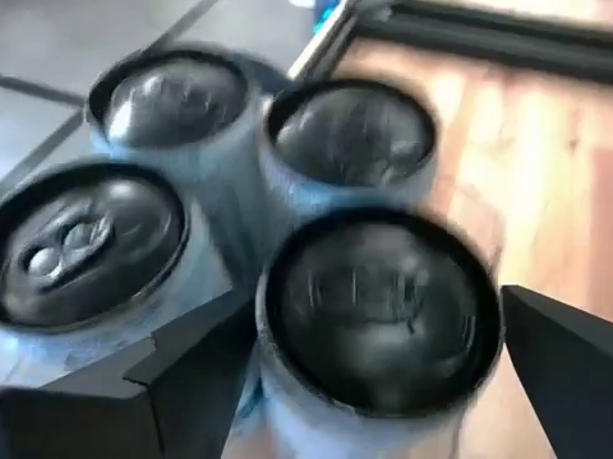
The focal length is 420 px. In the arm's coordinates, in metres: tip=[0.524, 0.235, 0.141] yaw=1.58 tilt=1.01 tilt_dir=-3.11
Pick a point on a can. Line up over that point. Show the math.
Can: at (379, 316)
Where the gripper would land: (385, 304)
Gap right in the picture ~ -0.003 m
Gap up in the picture ~ -0.011 m
Picture right, in the arm's axes = (cos(yaw), sin(yaw)) = (cos(1.58), sin(1.58)) = (-0.009, 1.000)
Picture up, in the arm's axes = (-sin(yaw), cos(yaw)) = (-1.000, -0.009)
Move = gap right * picture right + gap up * picture up = -0.003 * (-0.009, 1.000) + (-0.011) * (-1.000, -0.009) = (0.011, -0.003) m
Goal = tip + move = (0.524, 0.235) + (0.011, -0.003) = (0.535, 0.232) m
Length of the move = sqrt(0.011**2 + (-0.003)**2) = 0.011 m
Already lined up (within 0.02 m)? 0.011 < 0.02, so yes
